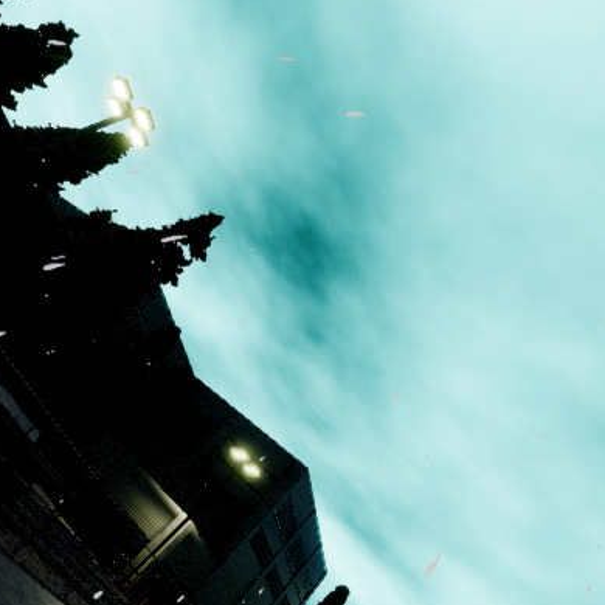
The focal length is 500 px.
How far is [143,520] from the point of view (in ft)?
113

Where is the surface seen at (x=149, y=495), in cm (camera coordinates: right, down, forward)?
(-1024, 1289, 3565)

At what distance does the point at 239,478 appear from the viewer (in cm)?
4446

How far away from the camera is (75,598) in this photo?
14.5 m

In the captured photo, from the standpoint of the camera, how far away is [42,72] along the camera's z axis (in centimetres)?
3234

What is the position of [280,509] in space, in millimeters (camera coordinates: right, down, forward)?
(-1755, 17436, 44149)

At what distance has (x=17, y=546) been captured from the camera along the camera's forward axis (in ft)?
37.5

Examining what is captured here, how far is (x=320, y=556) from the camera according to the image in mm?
57231

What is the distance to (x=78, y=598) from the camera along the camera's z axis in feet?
48.7

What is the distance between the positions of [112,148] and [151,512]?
2410 centimetres

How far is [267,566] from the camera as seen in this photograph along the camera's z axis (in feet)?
153

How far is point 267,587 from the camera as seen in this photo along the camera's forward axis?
1940 inches

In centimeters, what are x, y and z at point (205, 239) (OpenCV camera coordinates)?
(-512, -353, 2687)
